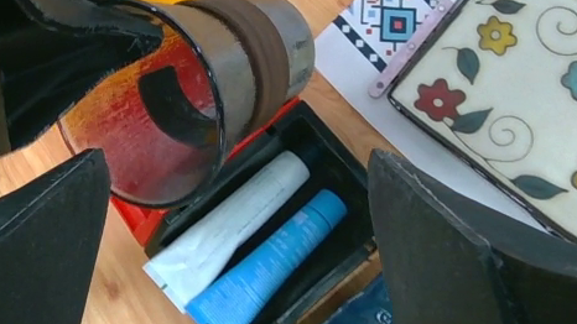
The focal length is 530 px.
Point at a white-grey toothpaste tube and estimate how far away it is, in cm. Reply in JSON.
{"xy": [183, 268], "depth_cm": 41.8}
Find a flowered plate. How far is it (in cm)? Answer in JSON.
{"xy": [573, 87], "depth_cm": 44.4}
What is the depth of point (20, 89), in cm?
17.8
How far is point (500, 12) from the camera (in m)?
0.470
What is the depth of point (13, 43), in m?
0.155
